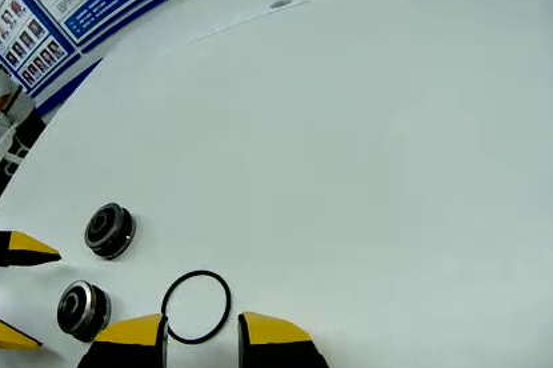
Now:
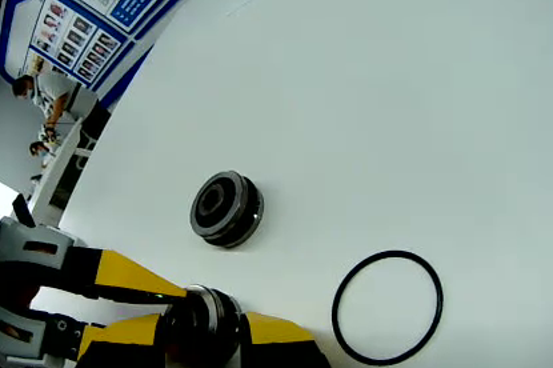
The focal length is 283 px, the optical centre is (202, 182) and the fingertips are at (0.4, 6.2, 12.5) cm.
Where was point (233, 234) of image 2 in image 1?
[111, 248]
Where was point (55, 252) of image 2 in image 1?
out of view
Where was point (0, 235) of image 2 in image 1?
out of view
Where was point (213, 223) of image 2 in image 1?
[98, 239]
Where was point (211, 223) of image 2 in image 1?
[96, 239]
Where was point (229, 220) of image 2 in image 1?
[108, 238]
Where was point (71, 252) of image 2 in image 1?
out of view
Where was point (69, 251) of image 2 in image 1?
out of view
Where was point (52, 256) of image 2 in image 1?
out of view
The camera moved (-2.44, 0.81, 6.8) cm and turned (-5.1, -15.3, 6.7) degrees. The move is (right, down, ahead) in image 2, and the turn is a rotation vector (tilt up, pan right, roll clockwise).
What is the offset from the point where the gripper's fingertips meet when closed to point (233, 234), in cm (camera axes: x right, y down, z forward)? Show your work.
In image 1: (111, 248)
Lens distortion: too large to triangulate
Estimated depth: about 14.8 cm
Right of the camera = (x - centre x) * depth / focal length = (233 - 202) * 14.8 / 283 = 1.6 cm
Down from the camera = (y - centre y) * depth / focal length = (234 - 182) * 14.8 / 283 = 2.7 cm
Offset = (right, down, depth) - fingertips = (1.6, 2.7, 14.8) - (0.4, 6.2, 12.5) = (1.2, -3.5, 2.3) cm
Would closing now pinch that exact spot? no
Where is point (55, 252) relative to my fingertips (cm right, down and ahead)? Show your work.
In image 1: out of view, so can't triangulate
Estimated depth: about 14.3 cm
Right of the camera: about -8.4 cm
Down from the camera: about 4.0 cm
Offset = (right, down, depth) - fingertips = (-8.4, 4.0, 14.3) - (0.4, 6.2, 12.5) = (-8.8, -2.2, 1.8) cm
Would closing now pinch that exact spot? no
